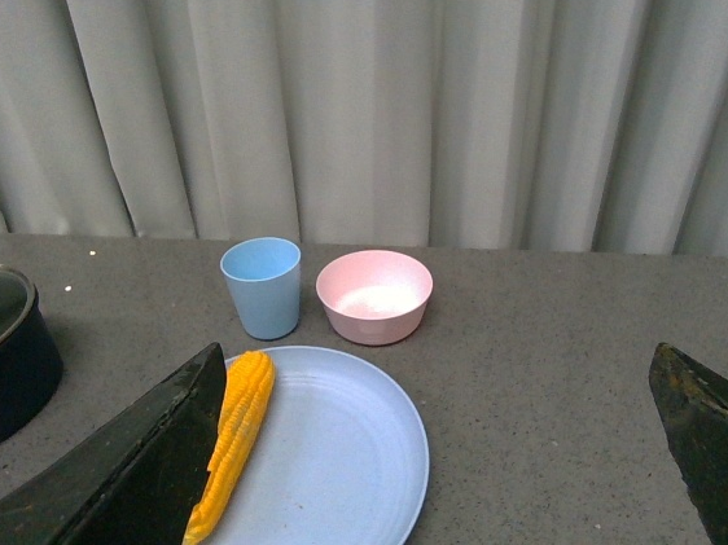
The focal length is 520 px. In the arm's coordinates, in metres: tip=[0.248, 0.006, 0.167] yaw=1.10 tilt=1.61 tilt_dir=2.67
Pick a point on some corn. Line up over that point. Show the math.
Corn: pixel (250, 376)
Going straight down, the gripper lands: below the image
Offset right in the image ≈ -0.126 m
Offset up in the image ≈ 0.247 m
Image right, in the arm's axes = (cos(yaw), sin(yaw)) = (cos(1.10), sin(1.10)) = (0.454, 0.891)
Image up, in the arm's axes = (-sin(yaw), cos(yaw)) = (-0.891, 0.454)
Move = offset right · image right + offset up · image up = -0.126 · (0.454, 0.891) + 0.247 · (-0.891, 0.454) = (-0.277, 0.000) m
New position = tip + move = (0.248, 0.006) + (-0.277, 0.000) = (-0.029, 0.006) m
Length of the move = √((-0.277)² + 0.000²) = 0.277 m
Lined up before moving (within 0.02 m)? 0.277 ≥ 0.02, so no
